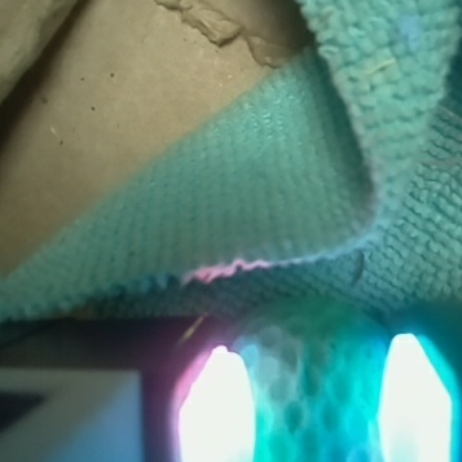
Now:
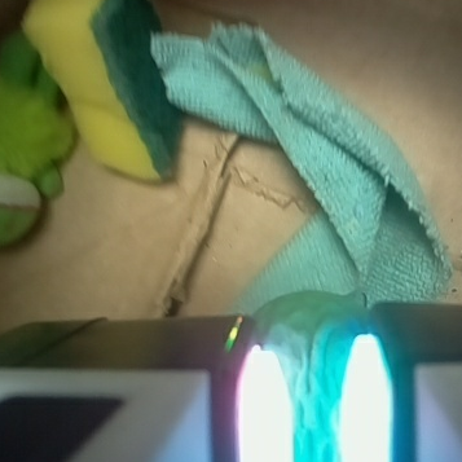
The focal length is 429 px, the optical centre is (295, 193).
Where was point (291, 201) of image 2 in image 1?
[238, 35]
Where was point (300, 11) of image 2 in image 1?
out of view
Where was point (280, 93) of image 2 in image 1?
out of view
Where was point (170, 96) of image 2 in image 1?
out of view
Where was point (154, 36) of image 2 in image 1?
out of view
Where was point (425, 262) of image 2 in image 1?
out of view
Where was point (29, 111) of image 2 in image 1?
out of view
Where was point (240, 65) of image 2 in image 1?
out of view
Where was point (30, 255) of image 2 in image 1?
out of view
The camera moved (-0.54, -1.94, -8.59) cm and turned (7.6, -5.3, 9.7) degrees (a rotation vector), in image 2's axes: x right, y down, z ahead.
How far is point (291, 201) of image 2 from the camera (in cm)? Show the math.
Same point in image 1: (238, 35)
Lens distortion: small
With the camera's turn undone = (238, 35) rotated by (-7.6, 5.3, -9.7) degrees = (259, 106)
Disparity in y = 106 - 201 = -95 px
Pixels from centre = 106 - 193 = -87 px
Depth = (focal length * move down - pixels from centre * move ahead) / disparity = (429 * (-1.94) - (-87) * (-8.59)) / (-95) = (-832.26 - 747.33) / (-95) = -1579.59 / (-95) = 16.6 cm
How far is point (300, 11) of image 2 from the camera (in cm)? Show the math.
Same point in image 1: out of view, so can't triangulate
Estimated depth: about 16.7 cm
